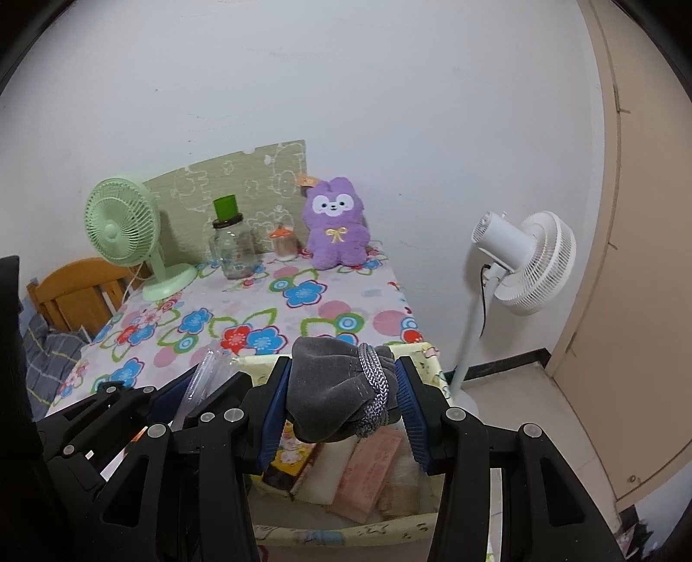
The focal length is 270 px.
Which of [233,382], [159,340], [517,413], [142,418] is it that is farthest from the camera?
[517,413]

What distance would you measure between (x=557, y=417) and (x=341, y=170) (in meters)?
1.31

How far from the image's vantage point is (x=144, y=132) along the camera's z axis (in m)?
0.47

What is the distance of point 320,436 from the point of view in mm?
100

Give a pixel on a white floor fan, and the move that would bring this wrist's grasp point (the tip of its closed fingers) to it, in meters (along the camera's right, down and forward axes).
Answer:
(519, 264), offset (0.430, -0.115, 0.420)

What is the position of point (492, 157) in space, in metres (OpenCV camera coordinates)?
(0.415, -0.388, 0.586)

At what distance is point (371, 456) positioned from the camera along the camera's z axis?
0.20 metres

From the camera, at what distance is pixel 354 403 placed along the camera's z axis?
0.335 ft

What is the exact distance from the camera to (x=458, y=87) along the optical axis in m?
0.48

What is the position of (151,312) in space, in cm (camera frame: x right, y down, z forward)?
(-44.2, 3.7, 49.6)

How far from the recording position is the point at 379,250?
0.63m

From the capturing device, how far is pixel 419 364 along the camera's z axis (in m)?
0.23

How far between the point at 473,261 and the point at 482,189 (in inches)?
9.00

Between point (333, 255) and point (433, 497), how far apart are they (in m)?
0.47

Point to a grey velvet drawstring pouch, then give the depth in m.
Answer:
(332, 397), 0.102 m

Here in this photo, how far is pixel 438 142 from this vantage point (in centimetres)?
57.0

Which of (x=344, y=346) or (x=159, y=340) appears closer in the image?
(x=344, y=346)

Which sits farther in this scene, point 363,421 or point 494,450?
point 363,421

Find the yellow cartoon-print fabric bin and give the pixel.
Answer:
(346, 534)

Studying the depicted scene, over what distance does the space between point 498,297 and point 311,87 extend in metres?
0.70

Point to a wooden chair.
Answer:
[73,289]

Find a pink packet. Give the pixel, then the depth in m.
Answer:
(372, 471), 0.193 m
